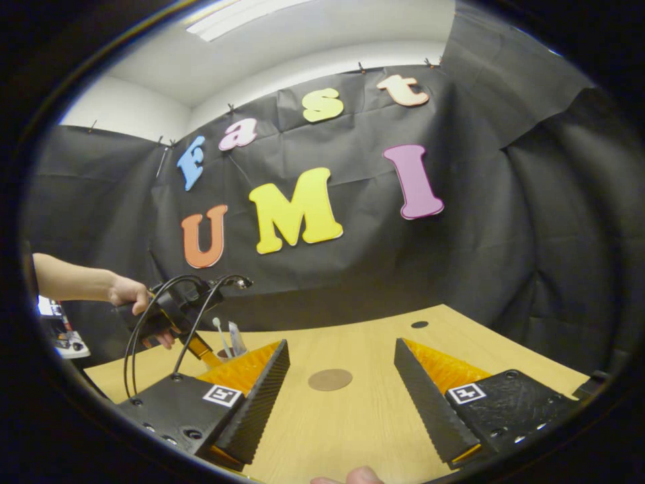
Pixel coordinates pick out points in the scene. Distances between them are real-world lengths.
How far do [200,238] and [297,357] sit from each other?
79.1 cm

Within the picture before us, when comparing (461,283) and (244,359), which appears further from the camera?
(461,283)

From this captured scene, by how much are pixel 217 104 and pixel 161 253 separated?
1.311 metres

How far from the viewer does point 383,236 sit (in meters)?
0.709

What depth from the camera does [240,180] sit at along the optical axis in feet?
3.133

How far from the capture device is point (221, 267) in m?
0.883

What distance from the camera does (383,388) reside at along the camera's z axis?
0.292 m

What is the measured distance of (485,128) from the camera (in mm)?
600

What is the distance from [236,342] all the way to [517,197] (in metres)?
1.043

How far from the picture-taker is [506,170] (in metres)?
0.572

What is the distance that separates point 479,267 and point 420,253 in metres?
0.236

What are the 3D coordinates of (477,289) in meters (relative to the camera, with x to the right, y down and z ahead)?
(0.547, 0.190, 0.608)

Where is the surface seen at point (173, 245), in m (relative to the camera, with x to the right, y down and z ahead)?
(-0.833, 0.011, 0.992)

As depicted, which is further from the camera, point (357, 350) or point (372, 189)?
point (372, 189)

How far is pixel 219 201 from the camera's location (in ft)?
3.159

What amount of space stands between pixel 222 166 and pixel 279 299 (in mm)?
831

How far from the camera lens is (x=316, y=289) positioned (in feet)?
2.485

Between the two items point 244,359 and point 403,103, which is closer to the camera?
point 244,359

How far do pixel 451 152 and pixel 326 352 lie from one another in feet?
2.936

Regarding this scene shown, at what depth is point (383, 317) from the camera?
704 mm

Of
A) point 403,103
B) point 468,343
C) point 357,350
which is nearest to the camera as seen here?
point 468,343

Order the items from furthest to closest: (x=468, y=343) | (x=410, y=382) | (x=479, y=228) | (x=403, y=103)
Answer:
(x=403, y=103)
(x=479, y=228)
(x=468, y=343)
(x=410, y=382)

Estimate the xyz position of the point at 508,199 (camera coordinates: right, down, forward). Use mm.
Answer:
(689, -191, 573)
